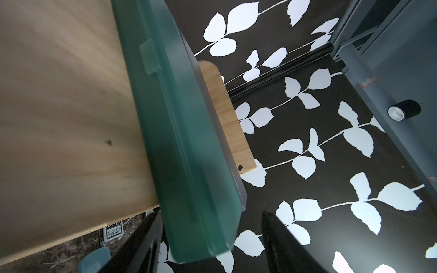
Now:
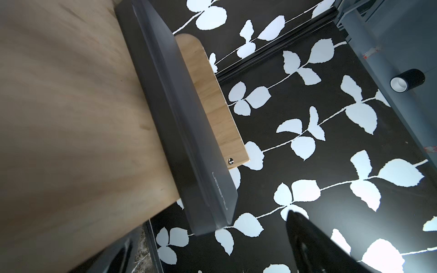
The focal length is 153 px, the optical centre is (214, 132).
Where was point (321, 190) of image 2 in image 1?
[322, 210]
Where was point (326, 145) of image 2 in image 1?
[326, 166]
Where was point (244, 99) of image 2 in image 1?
[248, 118]
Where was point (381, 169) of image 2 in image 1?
[380, 192]
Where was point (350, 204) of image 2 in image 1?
[351, 226]
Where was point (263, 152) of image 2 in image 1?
[266, 169]
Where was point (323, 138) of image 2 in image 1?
[323, 159]
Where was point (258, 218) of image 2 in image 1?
[259, 237]
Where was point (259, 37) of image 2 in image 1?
[263, 64]
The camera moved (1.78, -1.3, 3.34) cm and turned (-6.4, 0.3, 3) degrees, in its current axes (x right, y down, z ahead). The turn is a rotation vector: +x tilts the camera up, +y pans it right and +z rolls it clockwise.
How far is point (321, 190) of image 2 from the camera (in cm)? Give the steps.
Match in image 1: (322, 210)
Lens distortion: small, but non-square pixels can throw off triangulation
Depth ≈ 52.1 cm
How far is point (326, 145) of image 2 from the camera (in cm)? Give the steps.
Match in image 1: (326, 166)
Lens distortion: small
Without the rotation = (326, 166) rotated by (6.4, -0.3, -3) degrees = (324, 143)
Disparity in x = 324 - 326 = -2 px, too small to triangulate
Depth ≈ 53.0 cm
